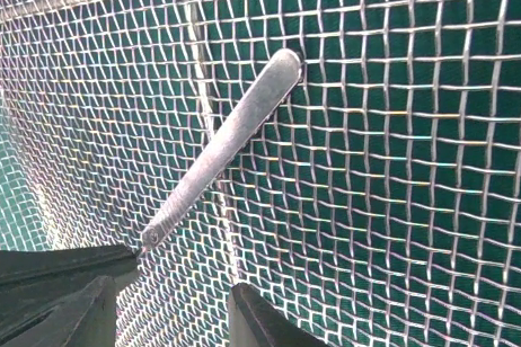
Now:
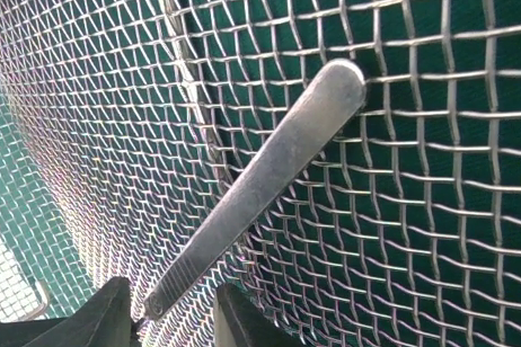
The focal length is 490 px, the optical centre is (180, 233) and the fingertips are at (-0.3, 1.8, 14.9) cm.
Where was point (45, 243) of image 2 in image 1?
[20, 238]
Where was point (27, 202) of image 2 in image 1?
[7, 198]
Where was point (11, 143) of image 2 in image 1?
out of view
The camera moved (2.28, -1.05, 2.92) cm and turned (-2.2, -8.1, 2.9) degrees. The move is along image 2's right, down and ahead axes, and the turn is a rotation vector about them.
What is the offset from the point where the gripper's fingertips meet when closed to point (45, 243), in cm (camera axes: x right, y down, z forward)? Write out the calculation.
Same point in image 1: (20, 238)
Lens distortion: small
With the camera's turn undone = (20, 238) rotated by (2.2, 8.1, -2.9) degrees = (94, 225)
Parallax in x = 94 - 45 = 49 px
Pixels from centre = 94 - 180 = -86 px
Depth = (focal length · move right - pixels from centre · move ahead) / parallax = (490 · 2.28 - (-86) · 2.92) / 49 = (1117.2 - (-251.12)) / 49 = 1368.32 / 49 = 27.9 cm
Right of the camera = (x - centre x) · depth / focal length = (45 - 180) · 27.9 / 490 = -7.7 cm
Down from the camera = (y - centre y) · depth / focal length = (243 - 233) · 27.9 / 490 = 0.6 cm
From the fingertips = (right, down, depth) - fingertips = (-7.7, 0.6, 27.9) - (-0.3, 1.8, 14.9) = (-7.4, -1.2, 13.0) cm
Between the fingers? no
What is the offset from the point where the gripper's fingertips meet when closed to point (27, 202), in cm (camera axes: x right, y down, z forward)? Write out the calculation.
Same point in image 1: (7, 198)
Lens distortion: small
With the camera's turn undone = (7, 198) rotated by (2.2, 8.1, -2.9) degrees = (79, 188)
Parallax in x = 79 - 27 = 52 px
Pixels from centre = 79 - 180 = -101 px
Depth = (focal length · move right - pixels from centre · move ahead) / parallax = (490 · 2.28 - (-101) · 2.92) / 52 = (1117.2 - (-294.92)) / 52 = 1412.12 / 52 = 27.2 cm
Right of the camera = (x - centre x) · depth / focal length = (27 - 180) · 27.2 / 490 = -8.5 cm
Down from the camera = (y - centre y) · depth / focal length = (202 - 233) · 27.2 / 490 = -1.7 cm
From the fingertips = (right, down, depth) - fingertips = (-8.5, -1.7, 27.2) - (-0.3, 1.8, 14.9) = (-8.2, -3.5, 12.3) cm
Between the fingers? no
